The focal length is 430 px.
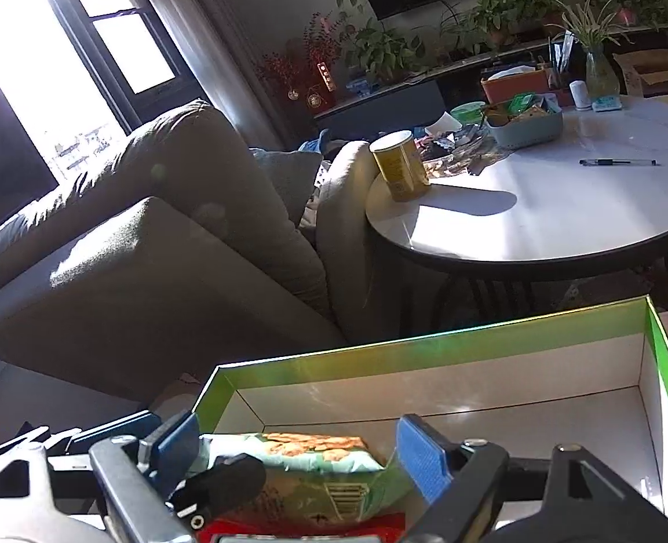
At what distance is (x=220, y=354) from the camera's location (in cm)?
56.6

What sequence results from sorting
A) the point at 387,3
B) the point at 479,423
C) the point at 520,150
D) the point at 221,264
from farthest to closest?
the point at 387,3 → the point at 520,150 → the point at 221,264 → the point at 479,423

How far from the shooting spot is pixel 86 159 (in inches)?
57.63

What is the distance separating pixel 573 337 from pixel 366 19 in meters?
2.305

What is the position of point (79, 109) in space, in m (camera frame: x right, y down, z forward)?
(-1.013, -0.692, 1.448)

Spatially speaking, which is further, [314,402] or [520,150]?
[520,150]

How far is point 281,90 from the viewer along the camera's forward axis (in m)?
2.190

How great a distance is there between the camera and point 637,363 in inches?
7.74

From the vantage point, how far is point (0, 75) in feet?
3.592

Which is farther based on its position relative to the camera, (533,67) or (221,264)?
(533,67)

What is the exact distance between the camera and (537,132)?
0.769 m

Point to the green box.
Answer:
(663, 347)

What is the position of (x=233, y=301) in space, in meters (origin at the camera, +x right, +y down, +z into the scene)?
(-0.115, 0.034, 0.485)

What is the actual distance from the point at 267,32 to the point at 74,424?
7.084 ft

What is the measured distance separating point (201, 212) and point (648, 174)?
670mm

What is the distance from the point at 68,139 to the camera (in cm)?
139.0

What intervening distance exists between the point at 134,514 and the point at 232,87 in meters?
2.262

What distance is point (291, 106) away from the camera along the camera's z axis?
2.230 meters
